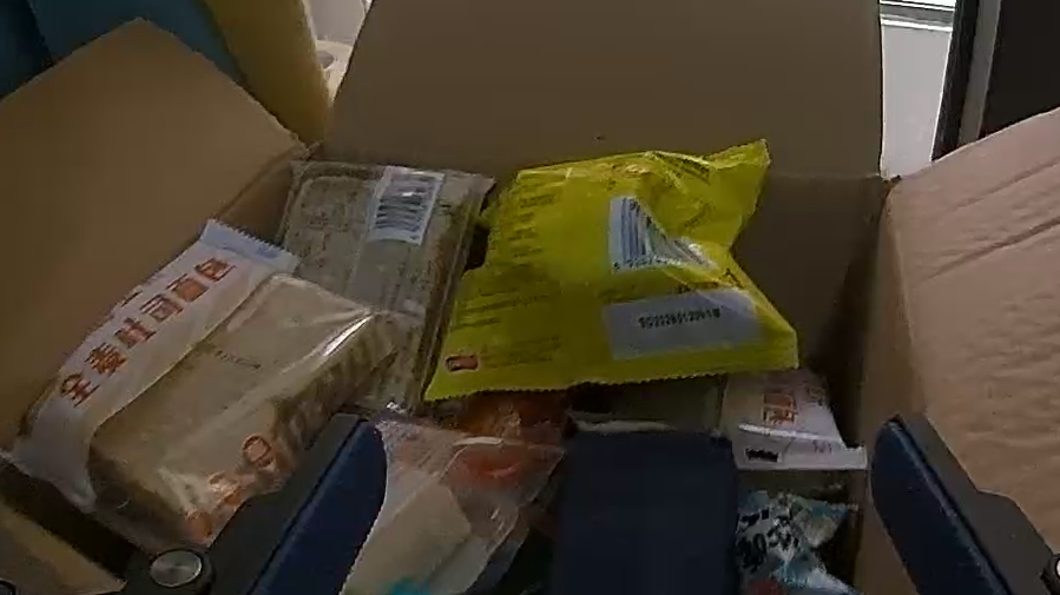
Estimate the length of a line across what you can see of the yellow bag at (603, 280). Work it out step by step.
Real size ≈ 8.1 cm
Edge pixels: (593, 158), (613, 385)
Apparent size = √((613 − 593)² + (385 − 158)²) = 228 px
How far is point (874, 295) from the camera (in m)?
0.266
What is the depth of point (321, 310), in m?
0.233
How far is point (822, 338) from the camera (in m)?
0.331
